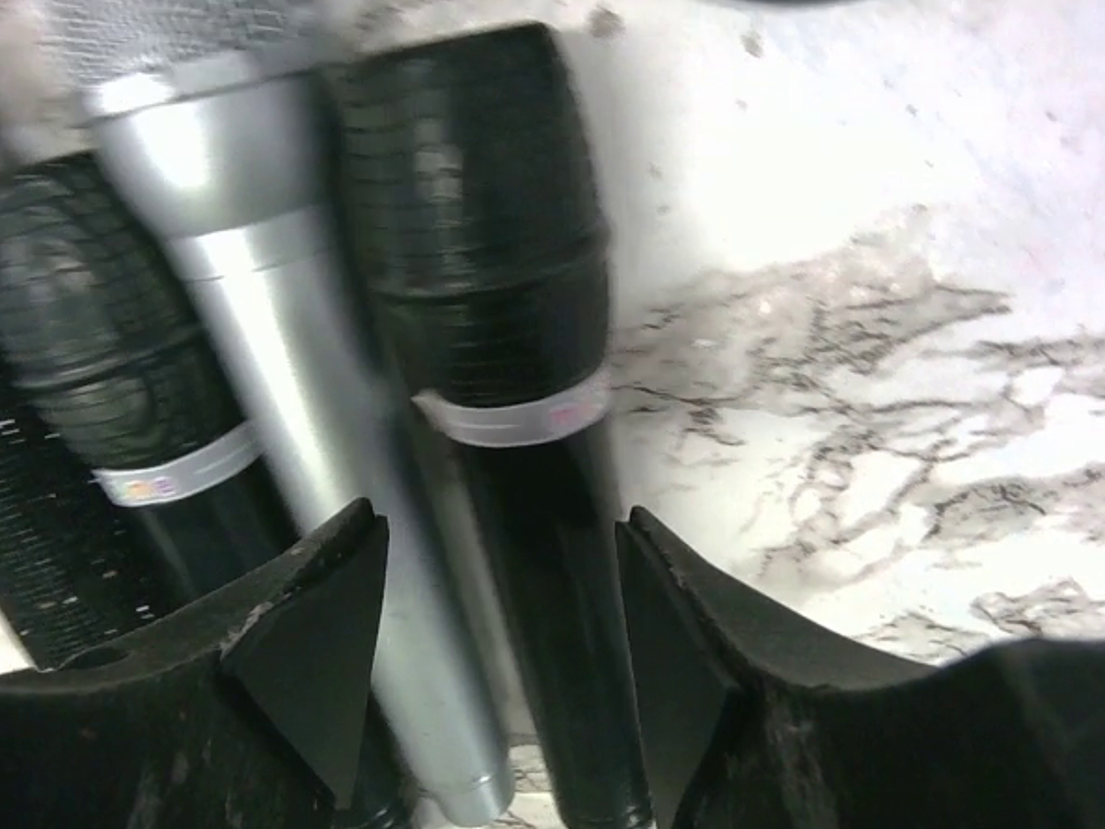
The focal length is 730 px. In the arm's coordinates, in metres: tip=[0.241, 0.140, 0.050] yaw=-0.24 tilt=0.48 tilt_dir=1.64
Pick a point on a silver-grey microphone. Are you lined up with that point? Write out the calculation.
Silver-grey microphone: at (192, 69)
Spot straight below the gripper: (500, 521)
Offset right in the picture ≈ -0.043 m
Offset up in the picture ≈ 0.084 m
Picture right, in the arm's axes = (cos(yaw), sin(yaw)) = (cos(-0.24), sin(-0.24)) = (0.971, -0.238)
Picture up, in the arm's axes = (-sin(yaw), cos(yaw)) = (0.238, 0.971)
Move = offset right * picture right + offset up * picture up = -0.043 * (0.971, -0.238) + 0.084 * (0.238, 0.971) = (-0.022, 0.092) m
Goal = tip + move = (0.241, 0.140) + (-0.022, 0.092) = (0.219, 0.232) m
Distance to move = sqrt((-0.022)^2 + 0.092^2) = 0.095 m
Lined up (within 0.02 m)? 0.095 >= 0.02, so no
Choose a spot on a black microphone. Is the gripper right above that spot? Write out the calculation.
Black microphone: at (481, 230)
Spot straight below the gripper: (500, 521)
Offset right in the picture ≈ 0.000 m
Offset up in the picture ≈ 0.060 m
Picture right, in the arm's axes = (cos(yaw), sin(yaw)) = (cos(-0.24), sin(-0.24)) = (0.971, -0.238)
Picture up, in the arm's axes = (-sin(yaw), cos(yaw)) = (0.238, 0.971)
Move = offset right * picture right + offset up * picture up = 0.000 * (0.971, -0.238) + 0.060 * (0.238, 0.971) = (0.014, 0.058) m
Goal = tip + move = (0.241, 0.140) + (0.014, 0.058) = (0.255, 0.198) m
Distance to move = sqrt(0.014^2 + 0.058^2) = 0.060 m
Lined up (within 0.02 m)? 0.060 >= 0.02, so no
